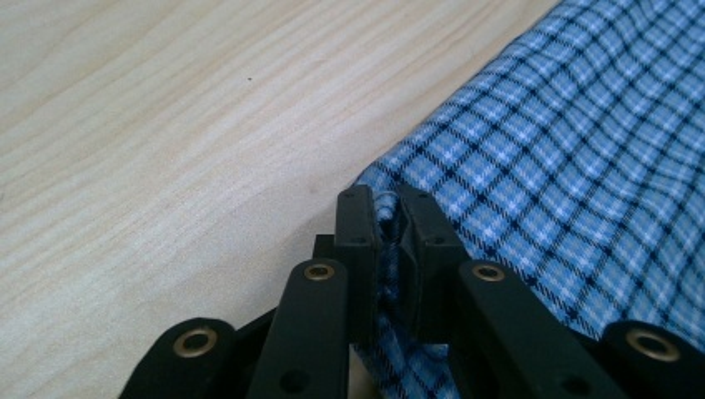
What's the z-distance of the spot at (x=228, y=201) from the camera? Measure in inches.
Somewhere near 4.5 in.

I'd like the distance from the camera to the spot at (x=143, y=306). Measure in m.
That's 0.100 m.

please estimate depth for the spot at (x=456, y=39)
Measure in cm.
It's 15.3 cm away.

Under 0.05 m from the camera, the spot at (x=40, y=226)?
No

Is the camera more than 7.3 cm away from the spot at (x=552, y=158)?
Yes

